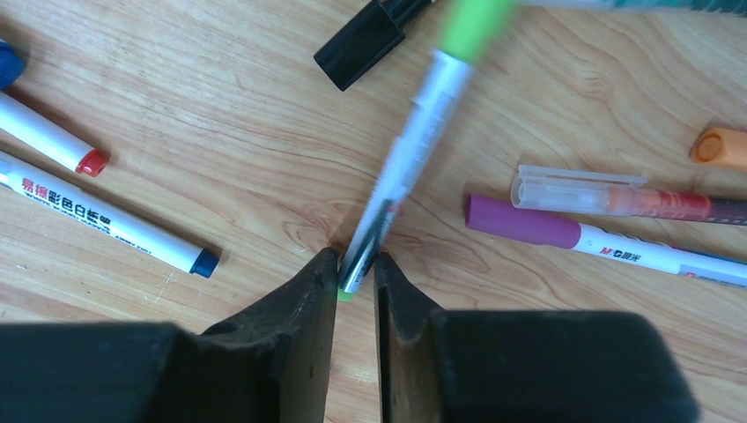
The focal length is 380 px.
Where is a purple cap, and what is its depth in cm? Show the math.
Location: (536, 226)
Endpoints: (466, 210), (580, 237)
Apparent size = √((580 - 466)² + (237 - 210)²) = 117 px
Real size ≈ 4.2 cm
Distance from the camera = focal length · real size / apparent size = 380 · 4.2 / 117 = 13.6 cm
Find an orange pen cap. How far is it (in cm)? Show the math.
Location: (720, 150)
Endpoints: (717, 166), (724, 128)
Apparent size = √((724 - 717)² + (166 - 128)²) = 39 px
Real size ≈ 1.2 cm
Distance from the camera = focal length · real size / apparent size = 380 · 1.2 / 39 = 11.7 cm
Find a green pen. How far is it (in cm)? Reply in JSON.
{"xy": [478, 19], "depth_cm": 10.1}
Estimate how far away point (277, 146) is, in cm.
12.7
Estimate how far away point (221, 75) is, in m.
0.12
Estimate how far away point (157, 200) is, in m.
0.14
